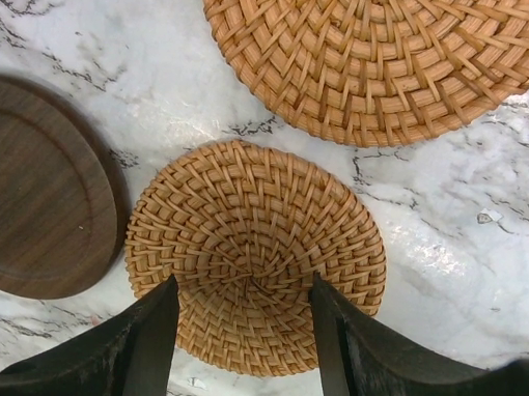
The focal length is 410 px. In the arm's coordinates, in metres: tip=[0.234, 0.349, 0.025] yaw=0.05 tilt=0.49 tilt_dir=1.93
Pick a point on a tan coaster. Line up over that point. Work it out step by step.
Tan coaster: pixel (363, 65)
Where the gripper would land: (246, 284)
Gap right in the image ~ 0.036 m
Gap up in the image ~ 0.075 m
Image right, in the arm's axes = (cos(yaw), sin(yaw)) = (cos(0.05), sin(0.05)) = (0.999, 0.050)
Image up, in the arm's axes = (-sin(yaw), cos(yaw)) = (-0.050, 0.999)
Move = gap right * image right + gap up * image up = 0.036 * (0.999, 0.050) + 0.075 * (-0.050, 0.999) = (0.032, 0.077) m
Target = tip + move = (0.234, 0.349) + (0.032, 0.077) = (0.266, 0.426) m
Distance to move = sqrt(0.032**2 + 0.077**2) = 0.083 m
Lined up before moving (within 0.02 m)? 0.083 >= 0.02, so no
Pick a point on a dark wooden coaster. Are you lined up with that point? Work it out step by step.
Dark wooden coaster: pixel (28, 207)
Where the gripper would land: (246, 284)
Gap right in the image ~ -0.085 m
Gap up in the image ~ 0.027 m
Image right, in the arm's axes = (cos(yaw), sin(yaw)) = (cos(0.05), sin(0.05)) = (0.999, 0.050)
Image up, in the arm's axes = (-sin(yaw), cos(yaw)) = (-0.050, 0.999)
Move = gap right * image right + gap up * image up = -0.085 * (0.999, 0.050) + 0.027 * (-0.050, 0.999) = (-0.086, 0.023) m
Target = tip + move = (0.234, 0.349) + (-0.086, 0.023) = (0.148, 0.372) m
Distance to move = sqrt((-0.086)**2 + 0.023**2) = 0.089 m
Lined up (within 0.02 m)? 0.089 >= 0.02, so no
